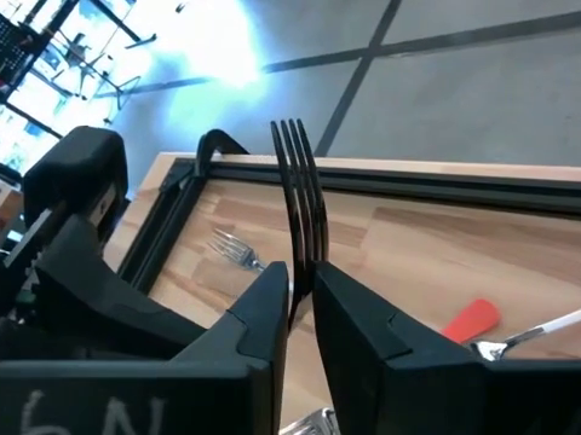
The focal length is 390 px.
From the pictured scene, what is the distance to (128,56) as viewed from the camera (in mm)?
4252

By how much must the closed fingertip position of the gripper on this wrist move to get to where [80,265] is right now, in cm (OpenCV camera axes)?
(-7.2, -0.3, 1.3)

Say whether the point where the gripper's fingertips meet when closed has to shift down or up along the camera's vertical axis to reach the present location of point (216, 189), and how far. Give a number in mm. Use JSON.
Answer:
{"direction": "up", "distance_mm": 58}

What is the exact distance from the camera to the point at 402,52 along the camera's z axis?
5.722 ft

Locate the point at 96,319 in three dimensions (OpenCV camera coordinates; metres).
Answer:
(-0.061, 0.032, 0.120)

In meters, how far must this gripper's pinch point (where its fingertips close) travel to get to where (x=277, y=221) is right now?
0.33

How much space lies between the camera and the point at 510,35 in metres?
1.46

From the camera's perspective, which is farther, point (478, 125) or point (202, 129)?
point (202, 129)

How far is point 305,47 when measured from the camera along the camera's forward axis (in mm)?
2233

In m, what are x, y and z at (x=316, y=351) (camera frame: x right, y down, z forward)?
(0.022, 0.115, 0.340)

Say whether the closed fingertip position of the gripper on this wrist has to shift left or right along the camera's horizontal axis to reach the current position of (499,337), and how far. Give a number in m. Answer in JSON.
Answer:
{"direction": "right", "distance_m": 0.133}

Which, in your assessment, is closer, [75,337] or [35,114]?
[75,337]

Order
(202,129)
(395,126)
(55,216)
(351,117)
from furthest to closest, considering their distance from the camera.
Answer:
1. (202,129)
2. (351,117)
3. (395,126)
4. (55,216)

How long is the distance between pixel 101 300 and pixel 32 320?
0.081 feet

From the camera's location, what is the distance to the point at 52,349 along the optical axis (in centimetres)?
10.5

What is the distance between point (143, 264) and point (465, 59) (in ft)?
4.83

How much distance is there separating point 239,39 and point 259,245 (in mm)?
2730

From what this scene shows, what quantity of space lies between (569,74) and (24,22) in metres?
4.04

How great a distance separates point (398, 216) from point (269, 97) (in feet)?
6.52

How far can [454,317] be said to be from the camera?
11.42 inches

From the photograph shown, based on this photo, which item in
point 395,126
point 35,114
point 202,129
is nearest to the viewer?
point 395,126

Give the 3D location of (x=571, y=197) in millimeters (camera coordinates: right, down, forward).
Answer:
(188, -13, 271)

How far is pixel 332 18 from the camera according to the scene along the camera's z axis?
7.254ft

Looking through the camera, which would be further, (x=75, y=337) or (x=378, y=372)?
(x=75, y=337)

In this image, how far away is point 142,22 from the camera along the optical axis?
4.27 metres

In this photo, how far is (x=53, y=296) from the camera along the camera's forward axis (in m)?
0.12

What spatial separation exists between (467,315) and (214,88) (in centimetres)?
265.0
